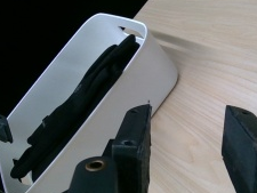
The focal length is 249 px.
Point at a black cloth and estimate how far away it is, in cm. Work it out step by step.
Pixel: (87, 94)
Edges: (17, 178), (132, 34)
Apparent span = sqrt((132 - 17)**2 + (178 - 34)**2) = 184 px
True span ~ 22.5 cm
Distance from the camera = focal length * true span / apparent span = 249 * 22.5 / 184 = 30.4 cm
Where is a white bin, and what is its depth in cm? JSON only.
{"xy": [156, 68], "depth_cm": 32.6}
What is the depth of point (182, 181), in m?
0.29
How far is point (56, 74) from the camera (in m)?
0.44
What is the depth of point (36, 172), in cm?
29.7
